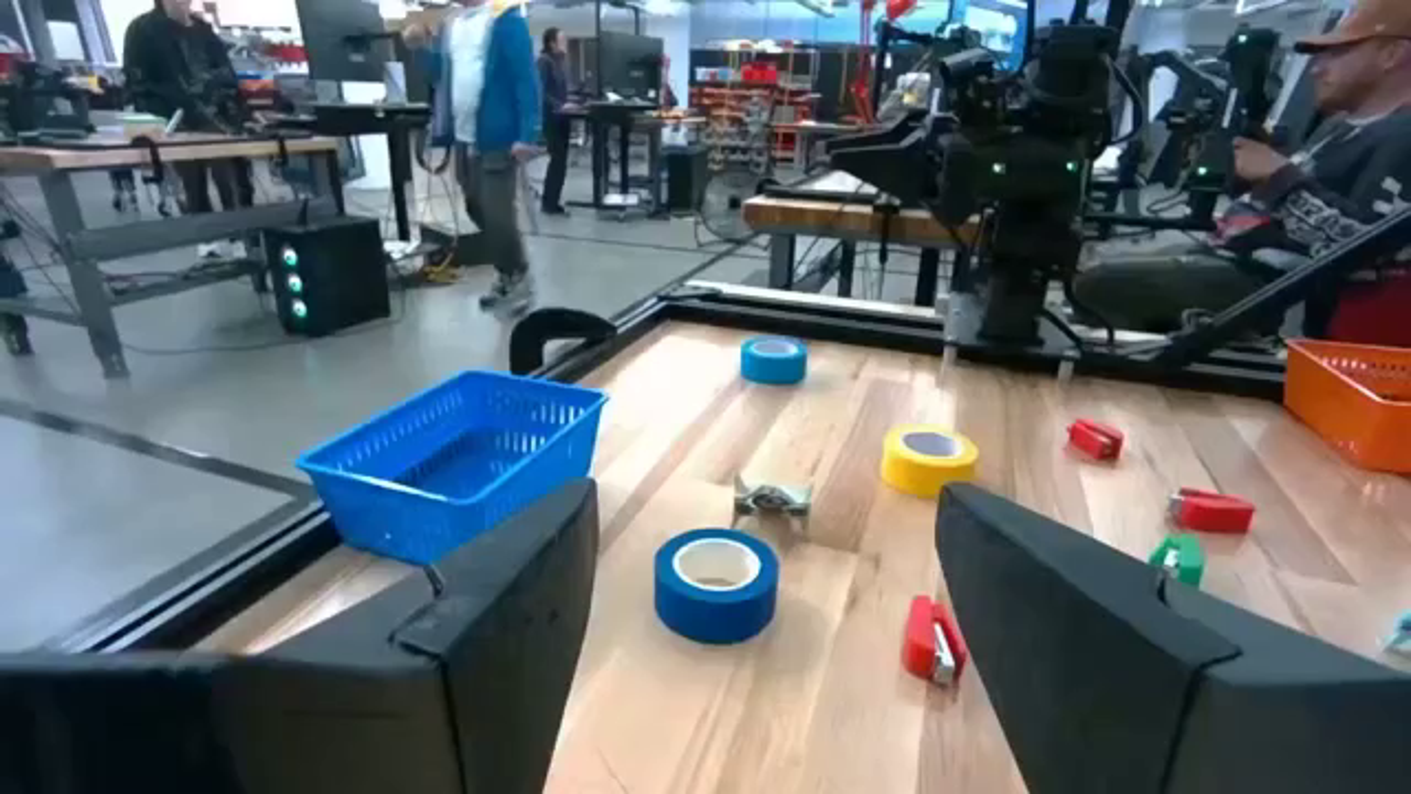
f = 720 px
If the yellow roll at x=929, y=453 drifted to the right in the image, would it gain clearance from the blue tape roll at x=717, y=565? yes
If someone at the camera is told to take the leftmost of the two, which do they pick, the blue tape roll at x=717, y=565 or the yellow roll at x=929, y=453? the blue tape roll
